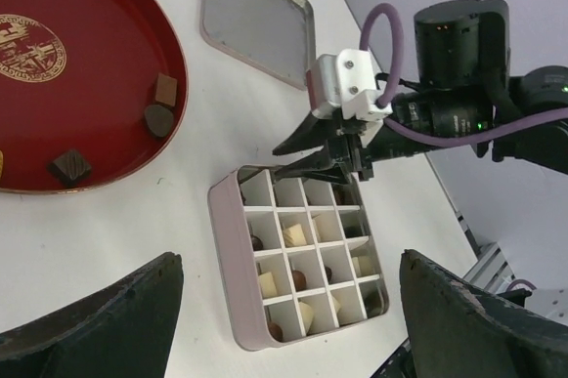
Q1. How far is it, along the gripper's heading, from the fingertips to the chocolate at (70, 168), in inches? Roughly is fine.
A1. about 7 inches

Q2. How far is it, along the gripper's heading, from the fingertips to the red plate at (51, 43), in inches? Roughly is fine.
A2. about 12 inches

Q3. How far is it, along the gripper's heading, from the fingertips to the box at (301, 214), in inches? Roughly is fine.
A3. about 8 inches

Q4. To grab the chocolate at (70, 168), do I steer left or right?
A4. left

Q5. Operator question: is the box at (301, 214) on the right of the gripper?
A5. yep

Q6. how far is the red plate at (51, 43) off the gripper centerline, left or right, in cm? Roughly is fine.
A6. left: 23 centimeters

